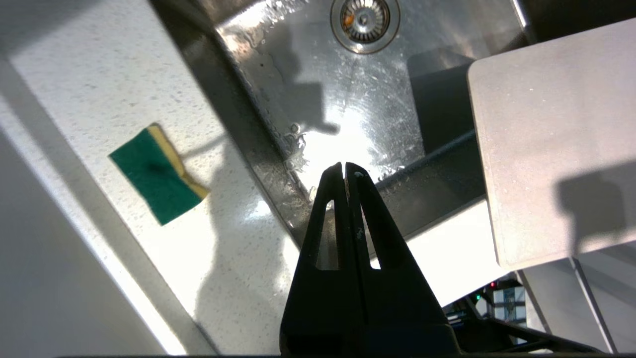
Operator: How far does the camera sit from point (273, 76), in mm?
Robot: Point (273, 76) sits about 549 mm away.
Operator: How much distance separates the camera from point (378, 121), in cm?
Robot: I'd estimate 57.1 cm.
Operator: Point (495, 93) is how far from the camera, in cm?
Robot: Maybe 35.5 cm.
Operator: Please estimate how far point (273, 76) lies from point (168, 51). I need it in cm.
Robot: The distance is about 22.8 cm.
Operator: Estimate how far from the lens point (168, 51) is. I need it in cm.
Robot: 34.1 cm.
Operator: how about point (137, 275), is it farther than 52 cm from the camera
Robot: No.
